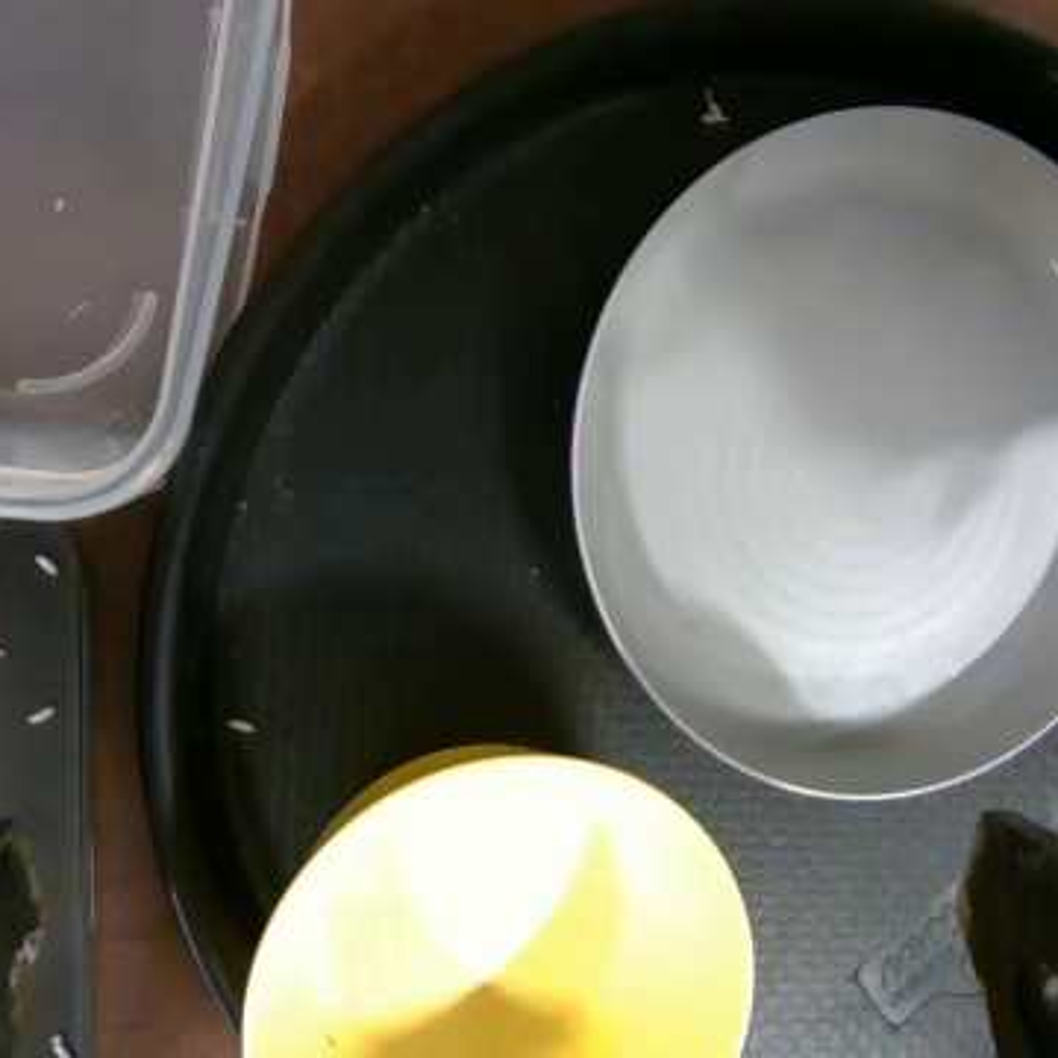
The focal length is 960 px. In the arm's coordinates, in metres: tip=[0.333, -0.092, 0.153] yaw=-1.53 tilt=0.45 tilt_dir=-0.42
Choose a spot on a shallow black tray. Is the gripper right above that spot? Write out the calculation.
Shallow black tray: at (371, 612)
Going straight down, the gripper lands at: (373, 624)
Error right in the picture ≈ -0.001 m
Error up in the picture ≈ 0.003 m
Picture right, in the arm's axes = (cos(yaw), sin(yaw)) = (cos(-1.53), sin(-1.53)) = (0.041, -0.999)
Picture up, in the arm's axes = (-sin(yaw), cos(yaw)) = (0.999, 0.041)
Move = error right * picture right + error up * picture up = -0.001 * (0.041, -0.999) + 0.003 * (0.999, 0.041) = (0.003, 0.001) m
Goal = tip + move = (0.333, -0.092) + (0.003, 0.001) = (0.336, -0.091) m
Distance to move = sqrt(0.003^2 + 0.001^2) = 0.003 m
Lined up (within 0.02 m)? 0.003 < 0.02, so yes
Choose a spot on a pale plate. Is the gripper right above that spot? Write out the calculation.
Pale plate: at (853, 474)
Going straight down, the gripper lands at: (373, 624)
Error right in the picture ≈ 0.139 m
Error up in the picture ≈ 0.041 m
Picture right, in the arm's axes = (cos(yaw), sin(yaw)) = (cos(-1.53), sin(-1.53)) = (0.041, -0.999)
Picture up, in the arm's axes = (-sin(yaw), cos(yaw)) = (0.999, 0.041)
Move = error right * picture right + error up * picture up = 0.139 * (0.041, -0.999) + 0.041 * (0.999, 0.041) = (0.047, -0.137) m
Goal = tip + move = (0.333, -0.092) + (0.047, -0.137) = (0.380, -0.229) m
Distance to move = sqrt(0.047^2 + (-0.137)^2) = 0.145 m
Lined up (within 0.02 m)? 0.145 >= 0.02, so no
